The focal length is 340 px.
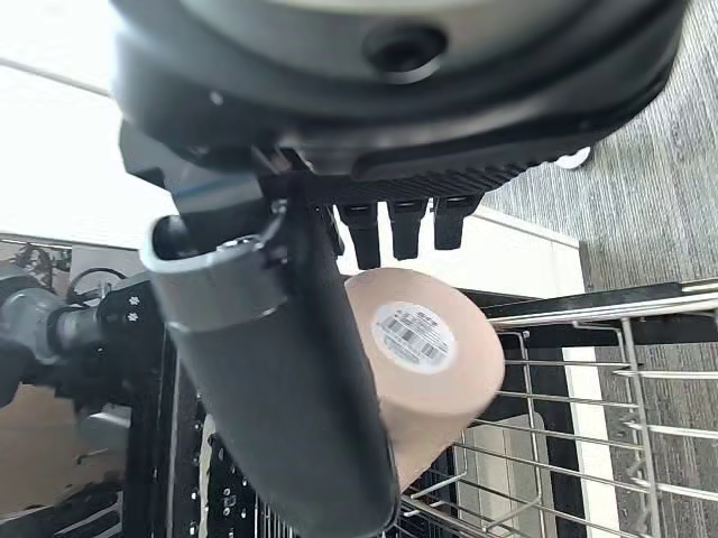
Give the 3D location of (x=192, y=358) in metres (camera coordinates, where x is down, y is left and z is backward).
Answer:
(0.016, 0.033, -0.068)

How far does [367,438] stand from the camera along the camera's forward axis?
86 mm

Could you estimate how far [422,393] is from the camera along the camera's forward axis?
10.8cm

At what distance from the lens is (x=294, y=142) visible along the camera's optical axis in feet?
0.177

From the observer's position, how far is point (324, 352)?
7.1 cm

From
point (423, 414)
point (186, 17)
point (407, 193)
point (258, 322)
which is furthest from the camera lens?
point (423, 414)

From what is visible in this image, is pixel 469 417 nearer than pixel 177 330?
No

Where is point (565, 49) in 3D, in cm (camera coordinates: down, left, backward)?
(-3.0, -2.7, -4.5)

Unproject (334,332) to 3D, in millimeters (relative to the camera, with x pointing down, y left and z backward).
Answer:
(11, 5, -72)

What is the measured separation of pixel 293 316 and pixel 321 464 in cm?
4.1

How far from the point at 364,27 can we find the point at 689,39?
0.867 m

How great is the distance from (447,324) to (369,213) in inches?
2.10

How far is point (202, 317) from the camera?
6.0cm

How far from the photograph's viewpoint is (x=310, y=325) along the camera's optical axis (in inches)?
2.68

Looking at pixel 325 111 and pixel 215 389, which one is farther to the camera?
pixel 215 389

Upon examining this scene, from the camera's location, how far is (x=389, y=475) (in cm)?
9.8

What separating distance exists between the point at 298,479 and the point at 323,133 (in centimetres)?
7.9

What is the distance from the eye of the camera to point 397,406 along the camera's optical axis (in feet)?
0.347

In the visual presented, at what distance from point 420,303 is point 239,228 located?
0.293ft

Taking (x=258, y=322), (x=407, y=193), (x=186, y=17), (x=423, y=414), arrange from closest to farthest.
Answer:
(x=186, y=17) < (x=258, y=322) < (x=407, y=193) < (x=423, y=414)

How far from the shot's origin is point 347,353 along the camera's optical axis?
7.5cm

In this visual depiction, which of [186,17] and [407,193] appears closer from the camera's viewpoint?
[186,17]
